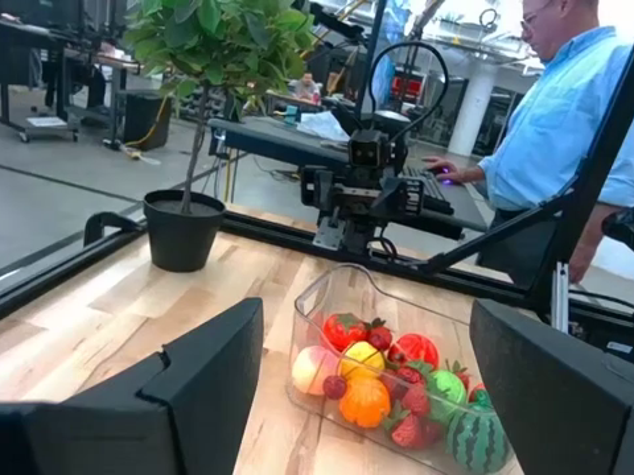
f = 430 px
In gripper-forward terms, how far away is the green bumpy fruit @ (477, 441) from the tips?
A. 12.8 cm
B. 18.9 cm
Answer:
B
The green bumpy fruit @ (477, 441) relative to the end effector axis, up/down, as seen from the wrist camera?
A. 23.1 cm down
B. 23.1 cm up
Answer:
A
For alignment with the green bumpy fruit @ (477, 441), what lateral step should the arm take?
A. 11.6 cm left
B. 11.6 cm right
Answer:
B
